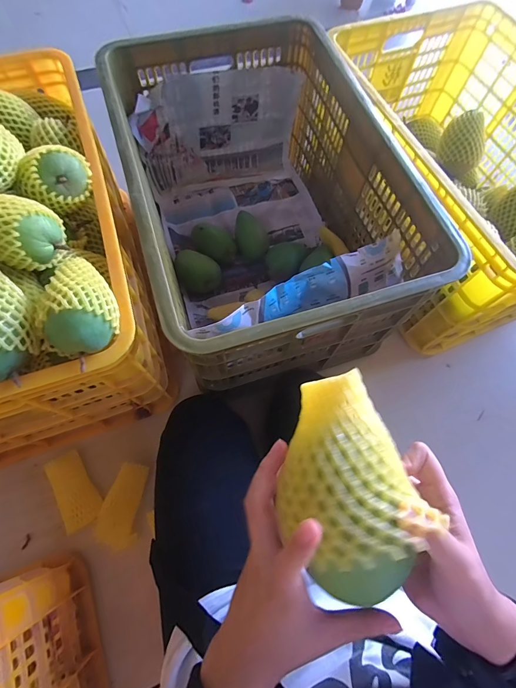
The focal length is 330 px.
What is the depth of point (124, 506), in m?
0.544
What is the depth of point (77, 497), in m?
0.560
